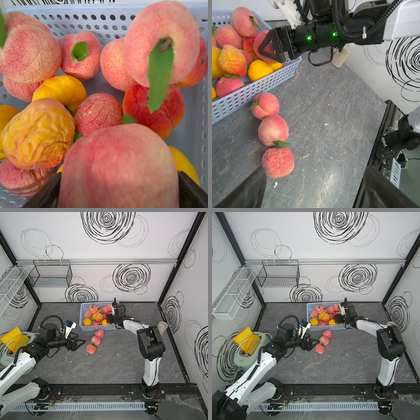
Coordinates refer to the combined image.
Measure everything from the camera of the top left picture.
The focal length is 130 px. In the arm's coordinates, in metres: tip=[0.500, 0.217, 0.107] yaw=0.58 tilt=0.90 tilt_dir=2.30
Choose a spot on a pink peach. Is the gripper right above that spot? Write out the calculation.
Pink peach: at (118, 172)
Going straight down, the gripper lands at: (121, 178)
Gap right in the picture ≈ 0.005 m (measured parallel to the ground, though from here the point appears left of the landing spot)
Gap up in the picture ≈ 0.004 m
Picture right, in the arm's axes = (cos(yaw), sin(yaw)) = (cos(0.58), sin(0.58)) = (0.836, 0.548)
Picture up, in the arm's axes = (-sin(yaw), cos(yaw)) = (-0.548, 0.836)
Move = gap right × picture right + gap up × picture up = 0.005 × (0.836, 0.548) + 0.004 × (-0.548, 0.836) = (0.002, 0.006) m
Goal = tip + move = (0.500, 0.217) + (0.002, 0.006) = (0.502, 0.223) m
Length of the move = √(0.002² + 0.006²) = 0.006 m
Lined up (within 0.02 m)? 0.006 < 0.02, so yes
